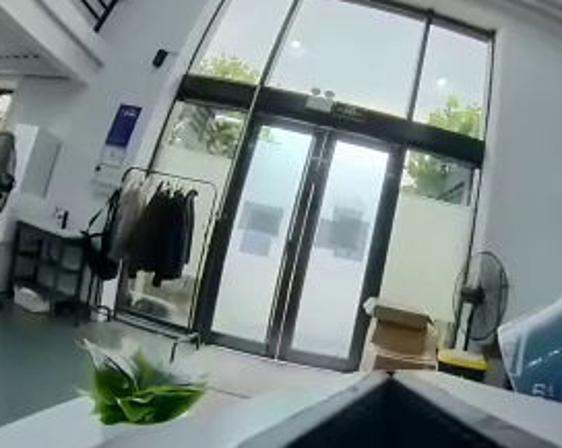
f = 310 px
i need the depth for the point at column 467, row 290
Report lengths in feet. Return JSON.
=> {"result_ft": 7.4}
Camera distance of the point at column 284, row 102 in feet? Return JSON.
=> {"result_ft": 10.7}
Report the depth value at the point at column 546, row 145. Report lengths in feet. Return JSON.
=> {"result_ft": 8.4}
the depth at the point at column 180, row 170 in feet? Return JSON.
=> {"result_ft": 11.2}
